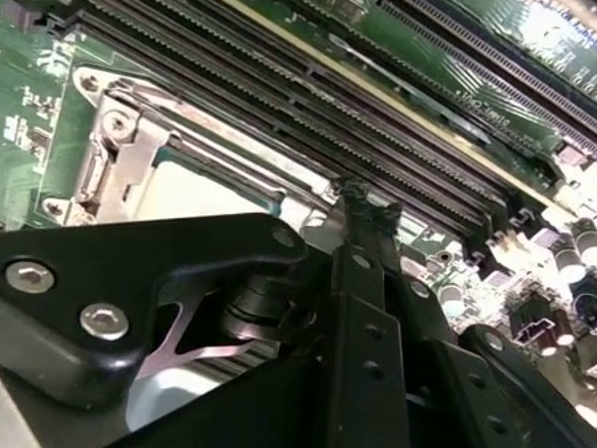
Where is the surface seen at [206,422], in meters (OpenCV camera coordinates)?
(-0.012, 0.025, 0.067)

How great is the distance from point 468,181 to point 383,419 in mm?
106

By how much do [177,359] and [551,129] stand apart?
11.8cm

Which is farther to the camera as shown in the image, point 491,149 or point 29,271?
point 491,149

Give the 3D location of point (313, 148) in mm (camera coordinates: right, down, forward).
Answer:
(5, -22, 160)

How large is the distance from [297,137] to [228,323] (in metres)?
0.067

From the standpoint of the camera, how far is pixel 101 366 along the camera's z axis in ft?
0.222

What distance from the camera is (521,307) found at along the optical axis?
7.43 inches

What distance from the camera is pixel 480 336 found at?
0.377 ft

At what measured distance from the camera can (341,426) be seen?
66 millimetres

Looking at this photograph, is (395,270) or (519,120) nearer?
(395,270)

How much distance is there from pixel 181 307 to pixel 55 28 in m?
0.085

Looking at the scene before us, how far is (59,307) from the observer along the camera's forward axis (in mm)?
72

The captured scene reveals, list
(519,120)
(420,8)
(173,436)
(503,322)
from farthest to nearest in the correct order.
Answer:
(503,322)
(519,120)
(420,8)
(173,436)

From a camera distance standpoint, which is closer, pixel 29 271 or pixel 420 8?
pixel 29 271

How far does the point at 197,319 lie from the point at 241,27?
77 mm

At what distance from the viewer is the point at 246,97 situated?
15.3 centimetres

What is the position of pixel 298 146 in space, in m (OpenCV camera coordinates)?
(0.000, -0.023, 0.159)

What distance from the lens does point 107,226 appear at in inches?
3.61

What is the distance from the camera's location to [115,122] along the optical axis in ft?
0.526

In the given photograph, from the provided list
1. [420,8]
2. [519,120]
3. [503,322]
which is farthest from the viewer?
[503,322]

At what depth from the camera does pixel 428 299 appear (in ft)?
0.401

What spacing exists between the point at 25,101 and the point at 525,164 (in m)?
0.149
